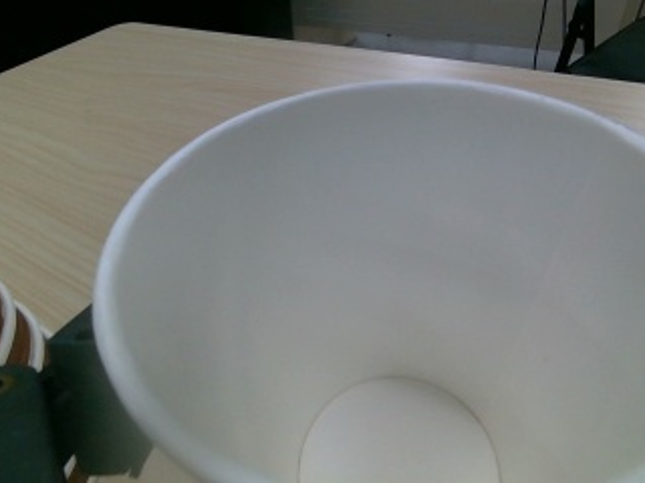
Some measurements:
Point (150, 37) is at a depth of 49.3 cm.
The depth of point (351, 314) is 13.6 cm.
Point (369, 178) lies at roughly 10.6 cm from the camera.
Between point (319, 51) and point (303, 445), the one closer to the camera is point (303, 445).
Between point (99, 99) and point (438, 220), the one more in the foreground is point (438, 220).
